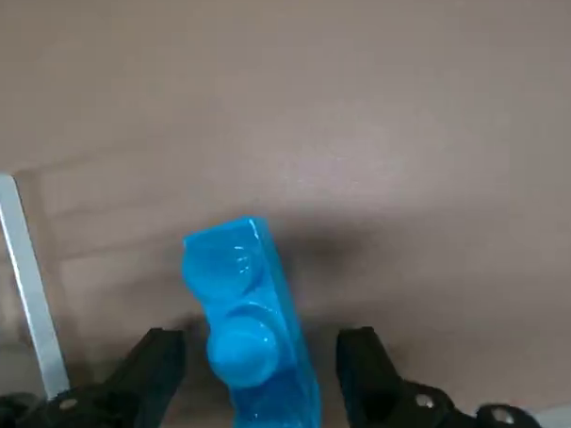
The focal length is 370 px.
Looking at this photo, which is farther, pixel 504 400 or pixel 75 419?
pixel 504 400

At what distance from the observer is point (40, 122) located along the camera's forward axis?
0.643 ft

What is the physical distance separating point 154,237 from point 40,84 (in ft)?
0.34

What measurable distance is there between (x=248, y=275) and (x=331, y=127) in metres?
0.09

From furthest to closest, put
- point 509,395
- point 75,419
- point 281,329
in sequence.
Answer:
point 509,395 → point 281,329 → point 75,419

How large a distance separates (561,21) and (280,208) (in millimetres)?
161

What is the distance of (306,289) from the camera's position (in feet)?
0.60

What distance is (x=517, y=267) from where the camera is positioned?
173mm

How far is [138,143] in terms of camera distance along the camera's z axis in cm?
19.1

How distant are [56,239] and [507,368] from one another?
239mm

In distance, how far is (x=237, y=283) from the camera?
0.428ft

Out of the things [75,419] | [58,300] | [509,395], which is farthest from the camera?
[58,300]

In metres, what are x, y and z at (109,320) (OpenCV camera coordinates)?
(-0.093, 0.056, 0.191)

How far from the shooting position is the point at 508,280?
0.569 ft

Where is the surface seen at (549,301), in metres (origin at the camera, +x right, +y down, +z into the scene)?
(0.126, 0.042, 0.172)

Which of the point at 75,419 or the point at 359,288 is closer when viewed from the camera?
the point at 75,419

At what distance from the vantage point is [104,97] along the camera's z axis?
0.633ft

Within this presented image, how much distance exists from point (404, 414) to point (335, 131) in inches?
5.16

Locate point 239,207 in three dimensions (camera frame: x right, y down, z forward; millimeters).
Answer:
(-23, -3, 186)

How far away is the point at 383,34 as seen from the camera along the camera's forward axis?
181 mm

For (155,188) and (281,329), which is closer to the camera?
(281,329)

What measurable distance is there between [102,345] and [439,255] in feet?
0.59

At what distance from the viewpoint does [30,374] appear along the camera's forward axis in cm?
18.7
